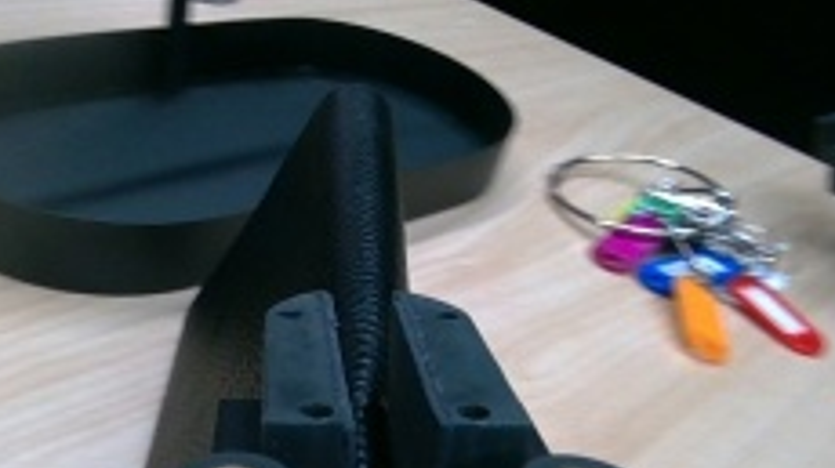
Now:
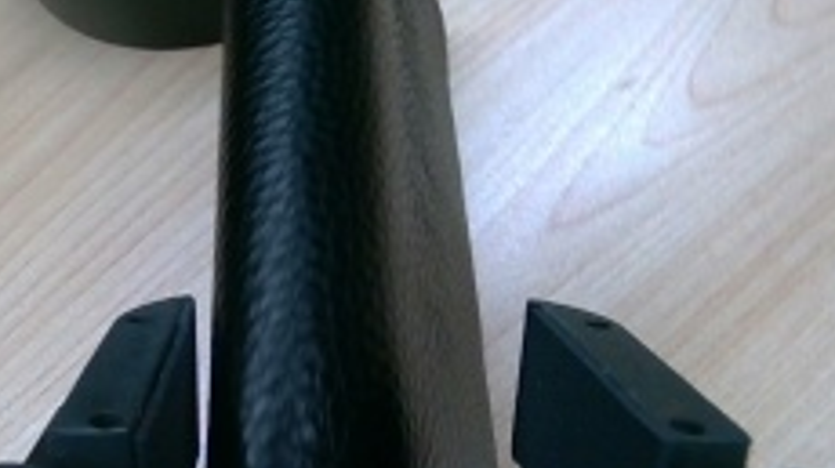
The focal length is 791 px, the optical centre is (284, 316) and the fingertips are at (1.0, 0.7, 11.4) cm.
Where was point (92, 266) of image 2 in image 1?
out of view
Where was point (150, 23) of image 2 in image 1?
[26, 256]
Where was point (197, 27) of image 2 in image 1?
[68, 273]
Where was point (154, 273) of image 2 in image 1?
out of view
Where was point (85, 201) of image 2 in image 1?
out of view
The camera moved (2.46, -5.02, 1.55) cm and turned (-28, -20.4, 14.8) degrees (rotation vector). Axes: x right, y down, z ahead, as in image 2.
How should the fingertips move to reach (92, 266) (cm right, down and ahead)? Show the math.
In image 1: out of view, so can't triangulate
Depth by eye ≈ 21.1 cm
Right of the camera = (x − centre x) × depth / focal length = (92 − 284) × 21.1 / 791 = -5.1 cm
Down from the camera = (y − centre y) × depth / focal length = (266 − 316) × 21.1 / 791 = -1.3 cm
Offset = (right, down, depth) − fingertips = (-5.1, -1.3, 21.1) − (1.0, 0.7, 11.4) = (-6.1, -2.0, 9.7) cm
If I closed now, would that point be between the fingertips? no
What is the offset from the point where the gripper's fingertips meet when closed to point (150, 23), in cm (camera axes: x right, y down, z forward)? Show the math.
In image 1: (26, 256)
Lens distortion: small
Without the rotation = (26, 256) rotated by (28, 20.4, -14.8) degrees = (241, -124)
Disparity in y = -124 − 23 = -147 px
Pixels from centre = -124 − 316 = -440 px
Depth = (focal length × move down − pixels from centre × move ahead) / disparity = (791 × (-5.02) − (-440) × 1.55) / (-147) = (-3970.82 − (-682)) / (-147) = -3288.82 / (-147) = 22.4 cm
Right of the camera = (x − centre x) × depth / focal length = (150 − 284) × 22.4 / 791 = -3.8 cm
Down from the camera = (y − centre y) × depth / focal length = (23 − 316) × 22.4 / 791 = -8.3 cm
Offset = (right, down, depth) − fingertips = (-3.8, -8.3, 22.4) − (1.0, 0.7, 11.4) = (-4.8, -9.0, 11.0) cm
If I closed now, would that point be between the fingertips? no
